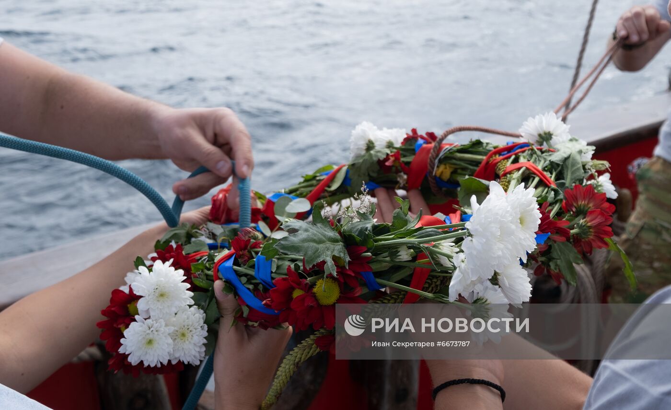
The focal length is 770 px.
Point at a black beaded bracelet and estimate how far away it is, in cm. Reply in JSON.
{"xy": [469, 382], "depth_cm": 69.6}
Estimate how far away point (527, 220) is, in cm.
63.9
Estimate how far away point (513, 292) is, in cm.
63.6
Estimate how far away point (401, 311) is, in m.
0.692
